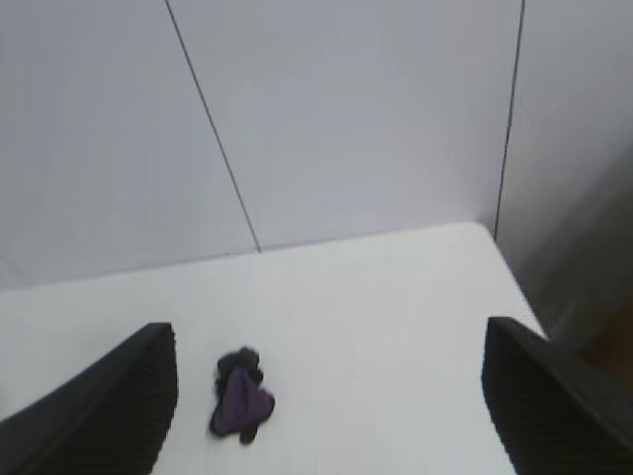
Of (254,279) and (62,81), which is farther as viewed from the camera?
(254,279)

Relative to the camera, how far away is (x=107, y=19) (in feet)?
1.67

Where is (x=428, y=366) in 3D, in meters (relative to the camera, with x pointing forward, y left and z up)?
(0.579, -0.123, -0.162)

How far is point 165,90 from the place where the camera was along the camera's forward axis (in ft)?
1.86

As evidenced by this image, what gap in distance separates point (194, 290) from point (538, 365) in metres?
0.68

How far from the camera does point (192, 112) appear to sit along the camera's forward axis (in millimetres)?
587

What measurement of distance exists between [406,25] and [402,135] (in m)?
0.14

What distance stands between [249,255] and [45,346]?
300mm

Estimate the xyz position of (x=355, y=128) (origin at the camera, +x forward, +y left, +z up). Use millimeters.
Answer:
(609, -41, 119)

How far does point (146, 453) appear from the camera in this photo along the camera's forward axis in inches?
4.07

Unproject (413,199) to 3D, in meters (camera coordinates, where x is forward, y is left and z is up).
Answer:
(0.697, -0.128, 0.037)

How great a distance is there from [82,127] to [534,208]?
2.017ft

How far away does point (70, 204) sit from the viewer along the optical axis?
676mm

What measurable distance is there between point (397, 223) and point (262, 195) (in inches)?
7.85

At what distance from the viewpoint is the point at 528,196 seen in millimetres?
716

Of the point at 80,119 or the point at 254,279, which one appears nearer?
the point at 80,119

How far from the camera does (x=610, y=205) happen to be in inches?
29.25

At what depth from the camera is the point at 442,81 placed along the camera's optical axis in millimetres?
572

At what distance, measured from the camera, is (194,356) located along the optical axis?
2.082 ft

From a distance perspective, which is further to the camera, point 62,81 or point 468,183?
point 468,183

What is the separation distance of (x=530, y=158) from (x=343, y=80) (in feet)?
0.92
